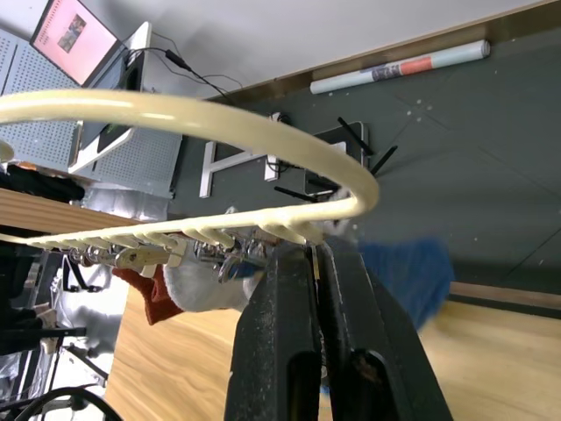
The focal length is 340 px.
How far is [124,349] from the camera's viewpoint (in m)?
0.634

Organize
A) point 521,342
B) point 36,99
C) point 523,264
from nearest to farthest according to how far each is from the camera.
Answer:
point 36,99 → point 521,342 → point 523,264

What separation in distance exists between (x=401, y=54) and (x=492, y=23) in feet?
0.844

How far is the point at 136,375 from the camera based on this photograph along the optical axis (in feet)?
1.927

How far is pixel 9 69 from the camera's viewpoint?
1.384 metres

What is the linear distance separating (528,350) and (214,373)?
0.359 m

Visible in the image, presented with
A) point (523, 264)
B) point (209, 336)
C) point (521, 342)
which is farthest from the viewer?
point (523, 264)

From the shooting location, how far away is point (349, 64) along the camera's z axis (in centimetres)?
120.1

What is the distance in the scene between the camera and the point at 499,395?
263mm

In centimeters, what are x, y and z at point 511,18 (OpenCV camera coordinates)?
(60.7, -50.3, 90.2)

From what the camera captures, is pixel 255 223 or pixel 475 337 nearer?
pixel 255 223

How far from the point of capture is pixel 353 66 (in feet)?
3.965

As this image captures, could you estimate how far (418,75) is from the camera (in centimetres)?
111.6

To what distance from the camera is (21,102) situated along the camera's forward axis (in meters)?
0.067

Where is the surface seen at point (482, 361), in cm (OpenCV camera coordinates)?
(16.1, 12.3, 27.5)

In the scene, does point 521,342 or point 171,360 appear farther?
point 171,360

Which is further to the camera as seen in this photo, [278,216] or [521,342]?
[521,342]

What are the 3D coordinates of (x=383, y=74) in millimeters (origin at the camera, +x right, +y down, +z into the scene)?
(343, -453, 1161)

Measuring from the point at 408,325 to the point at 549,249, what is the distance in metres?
0.964

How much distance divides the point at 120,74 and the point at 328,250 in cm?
121.8

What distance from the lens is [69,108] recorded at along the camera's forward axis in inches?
2.40

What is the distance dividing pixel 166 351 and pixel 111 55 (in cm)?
103.8

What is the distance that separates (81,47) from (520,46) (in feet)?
4.462
